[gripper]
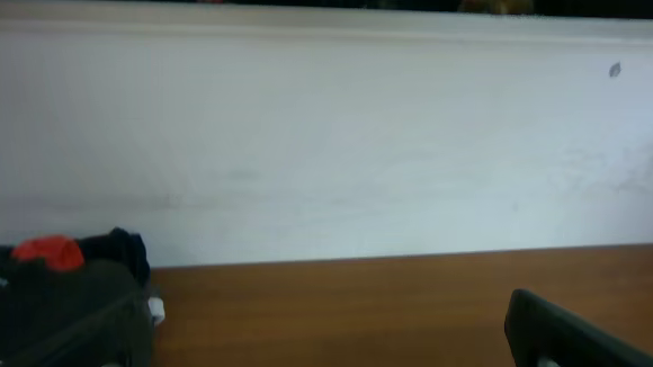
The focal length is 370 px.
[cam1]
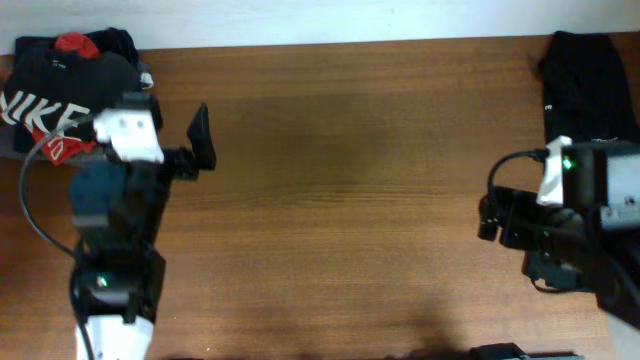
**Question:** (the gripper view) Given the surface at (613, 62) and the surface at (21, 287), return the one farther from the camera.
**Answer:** The more distant is the surface at (613, 62).

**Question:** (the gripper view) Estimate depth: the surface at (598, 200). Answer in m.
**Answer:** I'd say 0.639 m.

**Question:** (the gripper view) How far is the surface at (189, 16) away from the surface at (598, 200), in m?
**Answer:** Somewhere around 0.716 m.

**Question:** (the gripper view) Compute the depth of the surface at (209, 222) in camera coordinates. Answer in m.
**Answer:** 0.568 m from the camera.

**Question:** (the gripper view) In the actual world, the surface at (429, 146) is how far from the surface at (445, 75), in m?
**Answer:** Roughly 0.105 m.

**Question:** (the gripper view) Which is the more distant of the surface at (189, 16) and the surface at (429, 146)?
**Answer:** Looks like the surface at (429, 146).

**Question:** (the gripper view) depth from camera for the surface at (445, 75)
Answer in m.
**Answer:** Roughly 0.492 m from the viewpoint.

